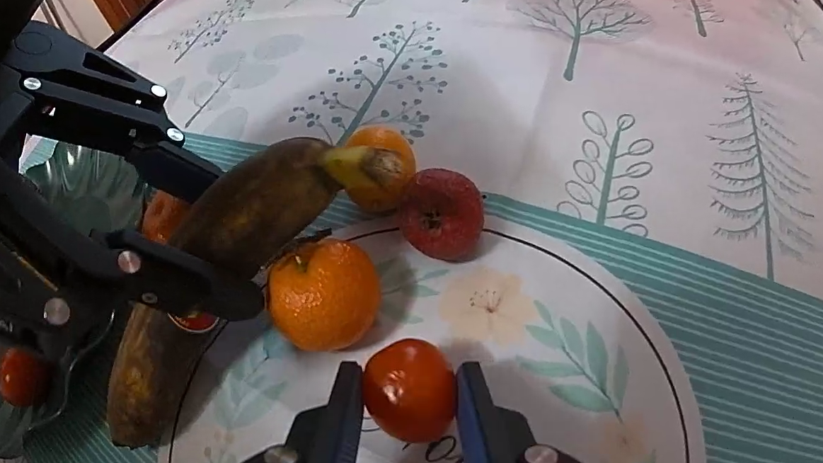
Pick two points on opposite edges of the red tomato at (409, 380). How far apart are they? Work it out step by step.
Actual size ≈ 3.0 cm
Edge pixels: (409, 338), (409, 441)
Size in pixels = 441 - 338 = 103 px
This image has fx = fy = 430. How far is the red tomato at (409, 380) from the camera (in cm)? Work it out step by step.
Distance from the camera = focal length · actual size / size in pixels = 430 · 3.0 / 103 = 12.5 cm
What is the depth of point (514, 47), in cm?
22.7
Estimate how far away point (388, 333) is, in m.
0.156
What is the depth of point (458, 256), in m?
0.165
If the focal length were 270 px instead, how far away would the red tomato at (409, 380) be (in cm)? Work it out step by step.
Distance from the camera = focal length · actual size / size in pixels = 270 · 3.0 / 103 = 7.9 cm
